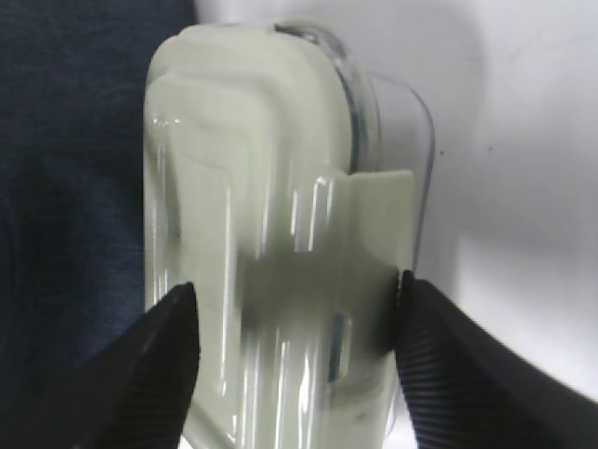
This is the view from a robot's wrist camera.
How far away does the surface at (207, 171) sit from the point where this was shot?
~13.3cm.
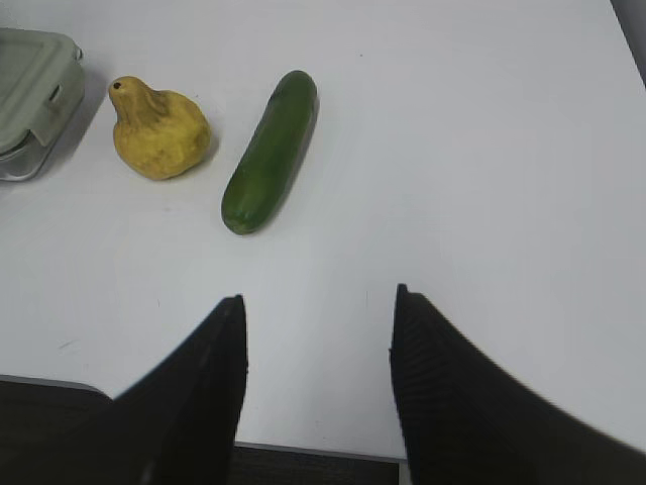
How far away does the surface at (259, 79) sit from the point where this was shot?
~49.6cm.
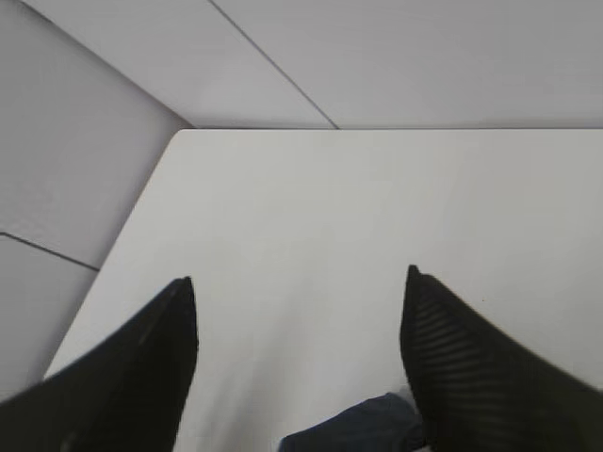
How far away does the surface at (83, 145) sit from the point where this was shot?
~74.6cm.
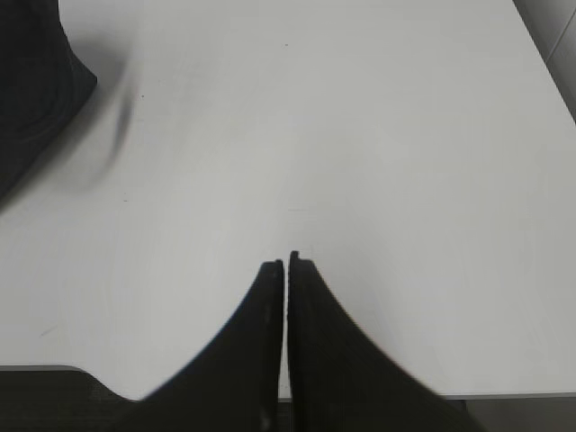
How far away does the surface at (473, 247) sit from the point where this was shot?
~36.5cm.
